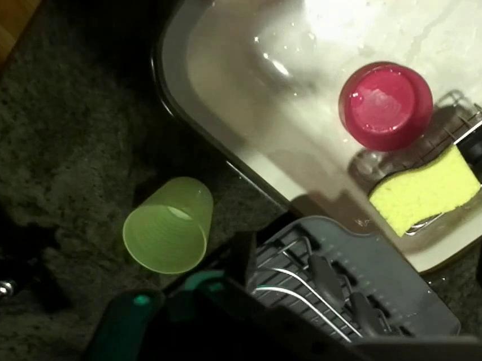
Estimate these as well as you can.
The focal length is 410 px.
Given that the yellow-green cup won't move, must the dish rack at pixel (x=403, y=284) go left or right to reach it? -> Left
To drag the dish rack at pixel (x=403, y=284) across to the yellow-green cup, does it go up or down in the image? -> Up
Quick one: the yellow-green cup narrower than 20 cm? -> Yes
